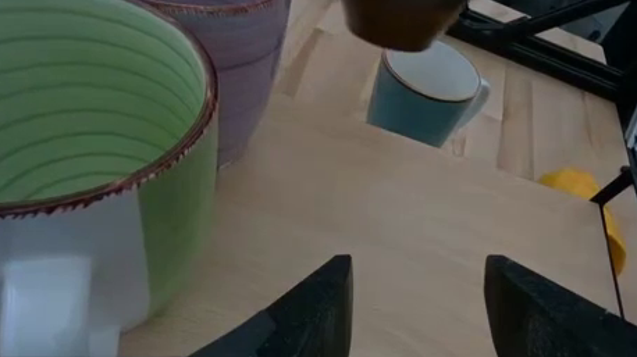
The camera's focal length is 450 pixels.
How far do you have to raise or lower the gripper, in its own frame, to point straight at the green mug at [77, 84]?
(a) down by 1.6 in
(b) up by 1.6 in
b
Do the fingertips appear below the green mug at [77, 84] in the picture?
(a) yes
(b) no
a
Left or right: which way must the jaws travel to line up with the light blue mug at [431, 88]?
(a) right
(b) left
a
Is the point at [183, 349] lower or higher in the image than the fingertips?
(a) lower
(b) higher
a
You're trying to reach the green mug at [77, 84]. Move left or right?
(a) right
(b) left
b
